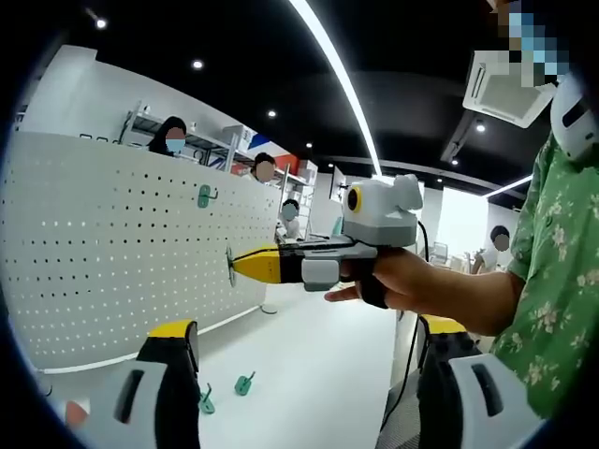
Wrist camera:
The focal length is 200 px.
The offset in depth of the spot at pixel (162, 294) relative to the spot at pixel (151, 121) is -3.6 feet.
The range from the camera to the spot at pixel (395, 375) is 4.0 feet.
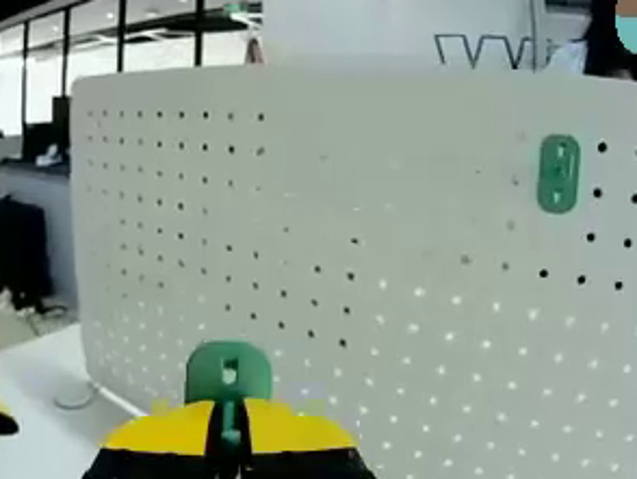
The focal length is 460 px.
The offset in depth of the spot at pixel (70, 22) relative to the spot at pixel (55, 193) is 7.0 feet.
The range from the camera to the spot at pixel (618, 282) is 0.8 feet.
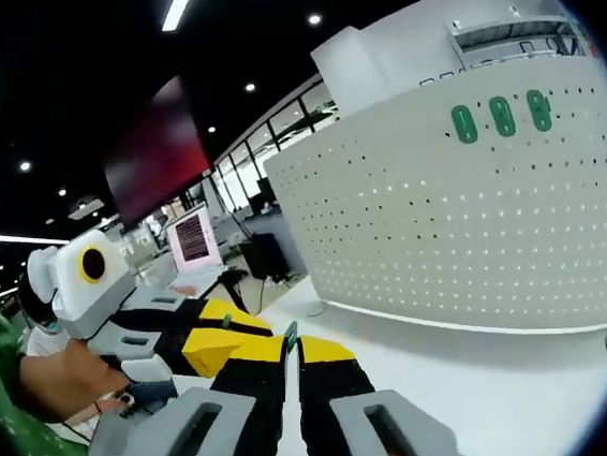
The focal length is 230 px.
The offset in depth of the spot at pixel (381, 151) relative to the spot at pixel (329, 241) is -0.5 feet.
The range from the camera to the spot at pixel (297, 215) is 1.6 feet.
